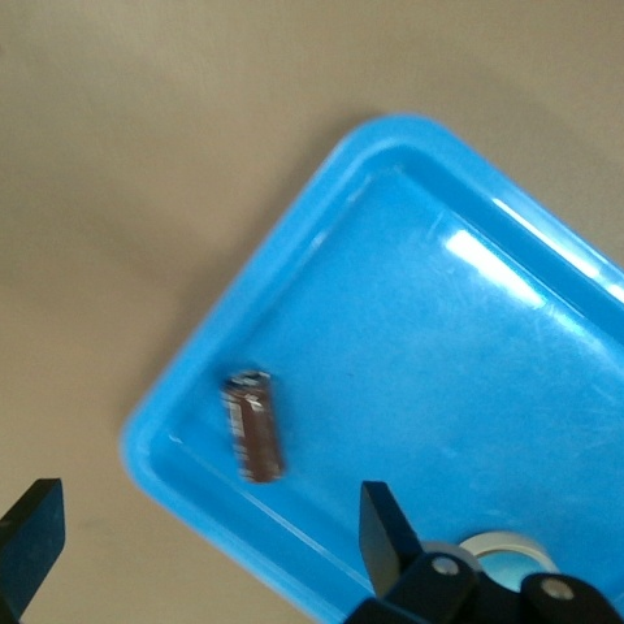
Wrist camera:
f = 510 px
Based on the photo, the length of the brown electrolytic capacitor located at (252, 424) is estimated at 6 cm.
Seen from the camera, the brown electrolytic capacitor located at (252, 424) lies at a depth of 28 cm.
